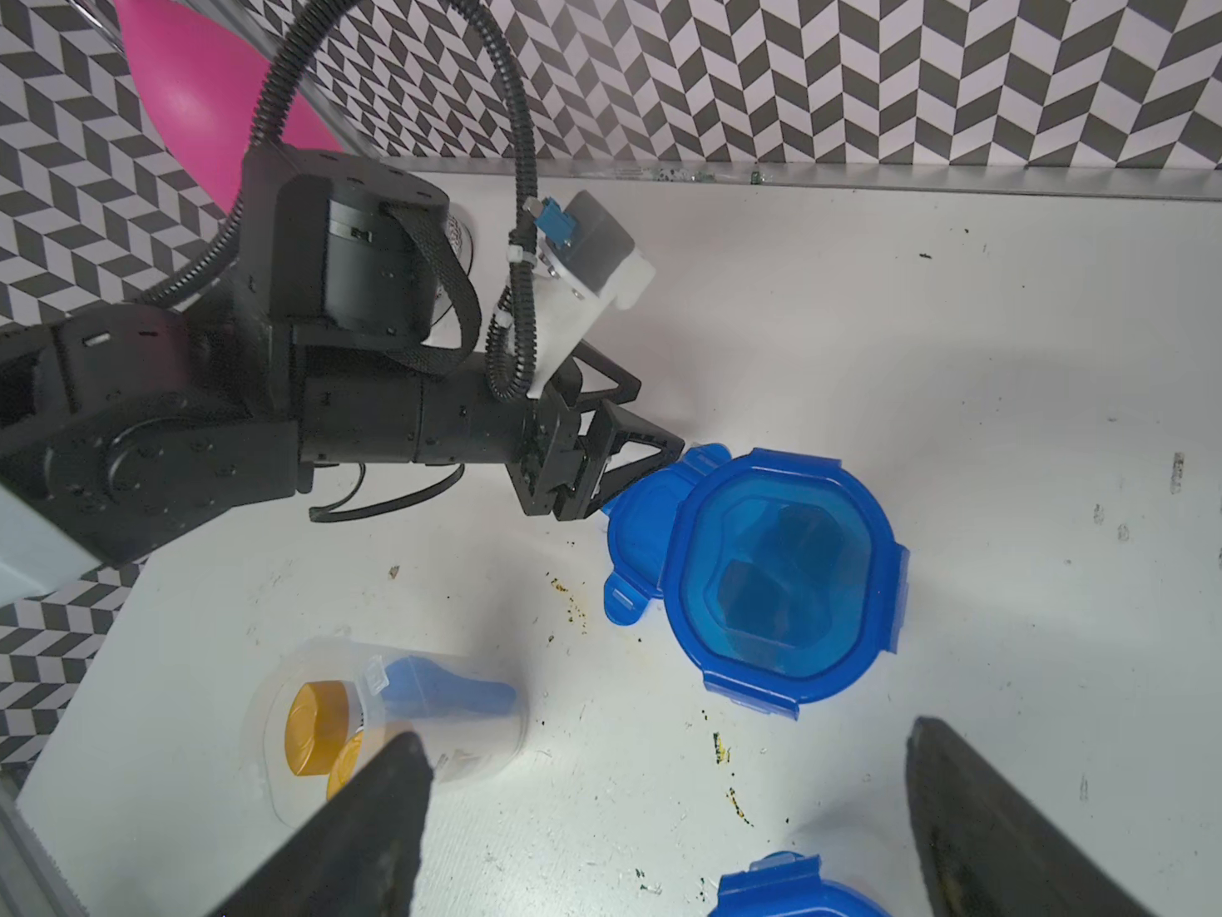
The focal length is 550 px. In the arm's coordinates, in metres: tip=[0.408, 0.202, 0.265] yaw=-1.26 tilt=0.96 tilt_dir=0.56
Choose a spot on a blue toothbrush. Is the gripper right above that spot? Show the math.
Blue toothbrush: pixel (448, 692)
Spot straight below the gripper: (792, 744)
Error right in the picture ≈ -0.175 m
Error up in the picture ≈ 0.021 m
Picture right, in the arm's axes = (cos(yaw), sin(yaw)) = (cos(-1.26), sin(-1.26)) = (0.306, -0.952)
Picture up, in the arm's axes = (-sin(yaw), cos(yaw)) = (0.952, 0.306)
Move = error right × picture right + error up × picture up = -0.175 × (0.306, -0.952) + 0.021 × (0.952, 0.306) = (-0.034, 0.173) m
Goal = tip + move = (0.408, 0.202) + (-0.034, 0.173) = (0.374, 0.375) m
Distance to move = √((-0.034)² + 0.173²) = 0.176 m
Lined up (within 0.02 m)? 0.176 ≥ 0.02, so no
